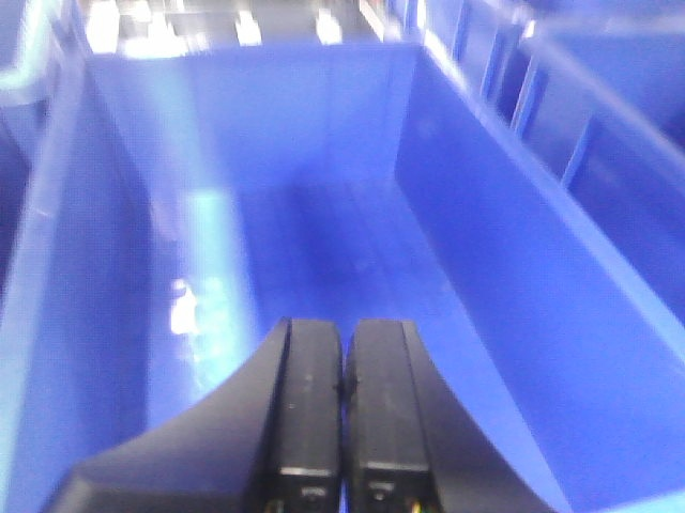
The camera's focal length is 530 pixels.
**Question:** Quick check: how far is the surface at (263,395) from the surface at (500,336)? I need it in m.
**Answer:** 0.393

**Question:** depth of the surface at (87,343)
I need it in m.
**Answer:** 0.346

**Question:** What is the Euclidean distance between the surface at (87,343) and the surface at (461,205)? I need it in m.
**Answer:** 0.327

